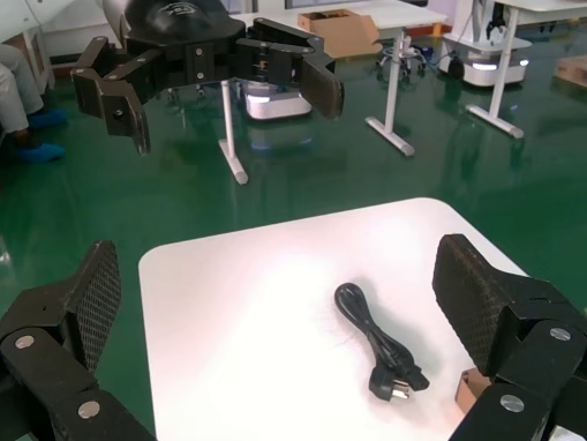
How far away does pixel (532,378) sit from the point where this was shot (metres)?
approximately 0.091 m
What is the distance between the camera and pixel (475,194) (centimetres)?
approximately 229.8 cm
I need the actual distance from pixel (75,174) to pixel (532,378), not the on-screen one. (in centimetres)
approximately 265.2 cm
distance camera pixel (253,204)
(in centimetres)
approximately 222.8 cm
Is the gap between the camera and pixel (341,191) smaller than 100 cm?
nope
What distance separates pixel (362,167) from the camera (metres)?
approximately 2.515 m
